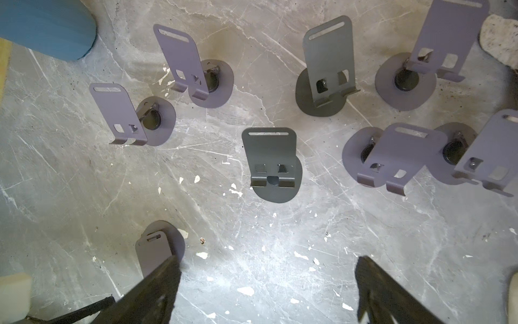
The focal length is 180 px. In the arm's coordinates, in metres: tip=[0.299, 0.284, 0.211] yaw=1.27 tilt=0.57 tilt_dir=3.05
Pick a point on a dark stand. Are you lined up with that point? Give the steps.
Dark stand: pixel (270, 157)
Going straight down, the gripper lands at: (282, 209)
Gap right in the picture ~ -0.011 m
Gap up in the picture ~ 0.068 m
Picture right, in the arm's axes = (cos(yaw), sin(yaw)) = (cos(1.27), sin(1.27)) = (0.296, 0.955)
Picture up, in the arm's axes = (-sin(yaw), cos(yaw)) = (-0.955, 0.296)
Move = gap right * picture right + gap up * picture up = -0.011 * (0.296, 0.955) + 0.068 * (-0.955, 0.296) = (-0.068, 0.010) m
Target = tip + move = (0.299, 0.284) + (-0.068, 0.010) = (0.231, 0.294) m
Length of the move = sqrt((-0.068)**2 + 0.010**2) = 0.069 m
Lined up (within 0.02 m)? 0.069 >= 0.02, so no
